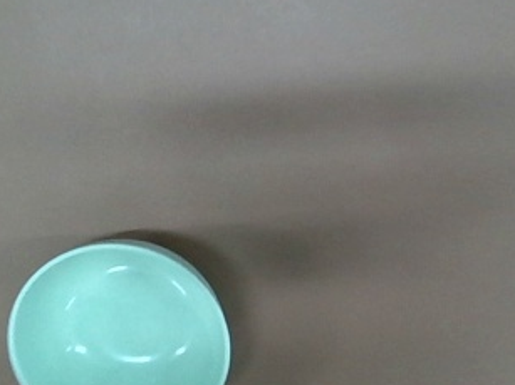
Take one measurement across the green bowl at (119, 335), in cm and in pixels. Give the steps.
True size ≈ 13.6 cm
Edge pixels: (9, 342), (228, 342)
Size in pixels = 228 - 9 = 219 px
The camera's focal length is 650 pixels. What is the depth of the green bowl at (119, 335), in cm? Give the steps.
Distance from the camera = focal length * true size / size in pixels = 650 * 13.6 / 219 = 40.4 cm
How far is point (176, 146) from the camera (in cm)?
41.4
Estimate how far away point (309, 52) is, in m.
0.396
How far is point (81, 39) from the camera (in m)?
0.396
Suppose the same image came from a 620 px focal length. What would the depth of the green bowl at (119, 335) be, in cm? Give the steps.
Distance from the camera = focal length * true size / size in pixels = 620 * 13.6 / 219 = 38.5 cm
